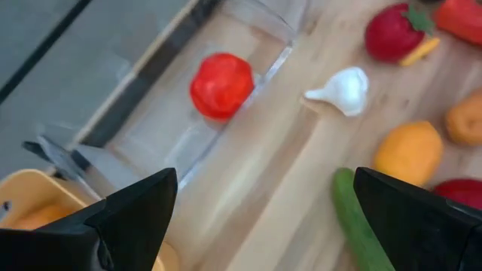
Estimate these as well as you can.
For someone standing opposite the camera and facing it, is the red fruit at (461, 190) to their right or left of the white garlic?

left

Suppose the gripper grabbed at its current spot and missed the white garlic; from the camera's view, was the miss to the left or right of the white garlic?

left

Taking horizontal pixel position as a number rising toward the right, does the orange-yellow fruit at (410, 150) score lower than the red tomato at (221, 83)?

no

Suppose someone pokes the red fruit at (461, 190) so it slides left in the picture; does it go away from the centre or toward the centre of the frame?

toward the centre

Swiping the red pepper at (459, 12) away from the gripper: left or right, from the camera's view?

right

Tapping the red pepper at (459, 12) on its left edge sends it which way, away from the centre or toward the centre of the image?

away from the centre

